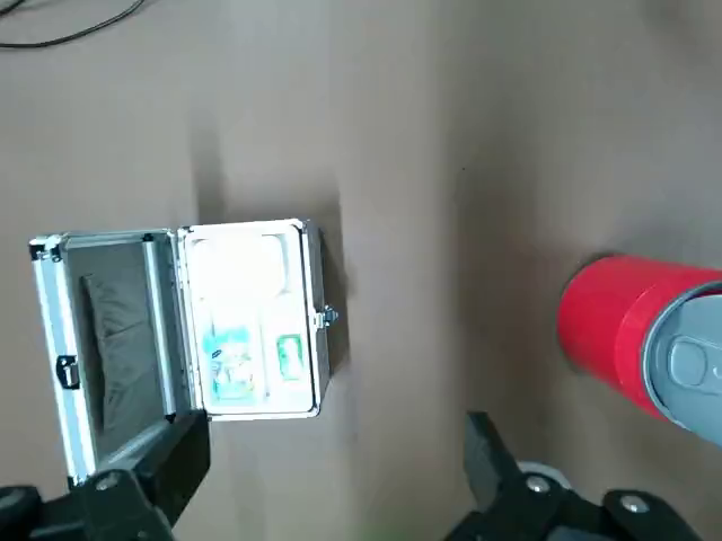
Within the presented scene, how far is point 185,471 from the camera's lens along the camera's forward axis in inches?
5.00

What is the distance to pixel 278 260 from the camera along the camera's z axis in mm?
547

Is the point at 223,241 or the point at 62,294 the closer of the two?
the point at 62,294

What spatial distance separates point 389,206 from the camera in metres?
0.640

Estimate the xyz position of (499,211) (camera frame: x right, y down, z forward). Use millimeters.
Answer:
(198, -95, 635)

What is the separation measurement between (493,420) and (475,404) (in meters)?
0.039

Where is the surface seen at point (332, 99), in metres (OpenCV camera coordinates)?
(-0.044, -0.254, 0.624)

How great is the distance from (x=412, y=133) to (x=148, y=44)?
40.2cm

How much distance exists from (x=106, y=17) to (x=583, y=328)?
2.624ft

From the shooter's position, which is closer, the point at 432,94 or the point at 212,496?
the point at 432,94

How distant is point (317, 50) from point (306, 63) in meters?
0.024

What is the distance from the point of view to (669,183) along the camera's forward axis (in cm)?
62.0

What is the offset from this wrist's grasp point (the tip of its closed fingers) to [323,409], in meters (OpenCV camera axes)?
(-0.054, 0.157, 0.526)

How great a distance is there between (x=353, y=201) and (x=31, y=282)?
52.1 centimetres

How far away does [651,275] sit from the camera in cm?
51.2

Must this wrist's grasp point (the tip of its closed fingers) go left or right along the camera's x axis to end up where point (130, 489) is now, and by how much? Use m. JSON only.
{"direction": "left", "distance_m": 0.043}

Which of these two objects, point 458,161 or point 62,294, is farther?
point 458,161

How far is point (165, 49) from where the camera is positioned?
625 millimetres

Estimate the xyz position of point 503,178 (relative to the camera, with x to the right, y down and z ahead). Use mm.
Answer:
(203, -141, 629)

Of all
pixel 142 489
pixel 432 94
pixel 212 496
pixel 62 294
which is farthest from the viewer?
pixel 212 496

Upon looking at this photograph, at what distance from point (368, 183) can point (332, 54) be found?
18.7cm

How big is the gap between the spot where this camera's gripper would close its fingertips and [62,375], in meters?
0.356

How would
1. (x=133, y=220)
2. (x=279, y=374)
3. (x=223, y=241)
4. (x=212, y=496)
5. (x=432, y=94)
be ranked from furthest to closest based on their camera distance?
(x=212, y=496) > (x=133, y=220) > (x=432, y=94) > (x=279, y=374) > (x=223, y=241)

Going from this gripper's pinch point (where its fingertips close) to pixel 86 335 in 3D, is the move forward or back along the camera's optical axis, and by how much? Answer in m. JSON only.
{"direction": "forward", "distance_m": 0.273}

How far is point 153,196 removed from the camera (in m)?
0.652

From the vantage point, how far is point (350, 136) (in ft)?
2.066

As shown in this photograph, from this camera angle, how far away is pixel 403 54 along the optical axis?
613 millimetres
